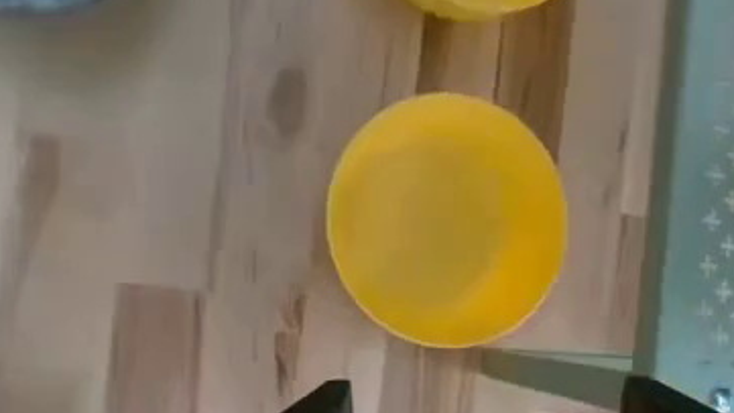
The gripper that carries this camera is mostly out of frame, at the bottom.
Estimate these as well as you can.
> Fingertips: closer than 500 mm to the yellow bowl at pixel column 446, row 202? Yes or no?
yes
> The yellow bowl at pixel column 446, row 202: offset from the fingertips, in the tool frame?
3 mm to the left; 25 mm down; 256 mm forward
